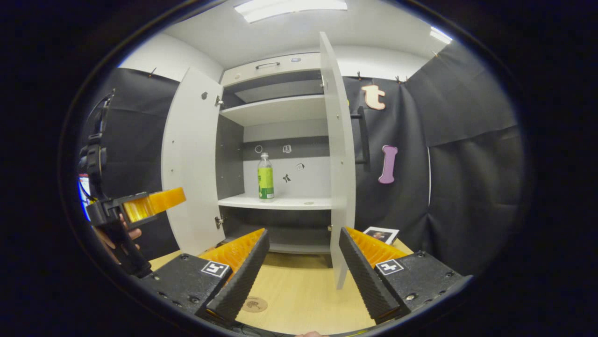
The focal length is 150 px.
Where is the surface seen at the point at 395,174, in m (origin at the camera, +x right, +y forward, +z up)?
(0.687, 0.931, -0.018)

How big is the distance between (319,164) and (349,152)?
0.539m

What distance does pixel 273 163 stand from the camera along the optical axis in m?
0.823

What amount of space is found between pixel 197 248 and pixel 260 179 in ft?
1.400

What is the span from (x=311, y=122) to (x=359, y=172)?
1.674 feet

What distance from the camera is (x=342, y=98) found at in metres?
0.238

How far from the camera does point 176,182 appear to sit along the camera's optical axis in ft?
1.215

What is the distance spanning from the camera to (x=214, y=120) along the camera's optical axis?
551 millimetres

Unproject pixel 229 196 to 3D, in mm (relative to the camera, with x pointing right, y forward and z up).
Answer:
(-358, 694, -139)

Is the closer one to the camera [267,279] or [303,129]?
[267,279]

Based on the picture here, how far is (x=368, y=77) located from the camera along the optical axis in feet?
3.314

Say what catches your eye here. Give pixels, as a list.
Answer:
- light wood-grain tabletop (303, 290)

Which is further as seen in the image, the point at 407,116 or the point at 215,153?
the point at 407,116

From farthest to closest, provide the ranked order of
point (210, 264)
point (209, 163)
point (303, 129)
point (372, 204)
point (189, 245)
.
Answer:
point (372, 204), point (303, 129), point (209, 163), point (189, 245), point (210, 264)

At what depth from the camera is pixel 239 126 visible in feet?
2.578

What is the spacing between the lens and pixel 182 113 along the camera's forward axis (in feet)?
1.181

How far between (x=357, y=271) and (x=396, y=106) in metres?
1.316

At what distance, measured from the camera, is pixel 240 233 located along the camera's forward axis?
731 mm
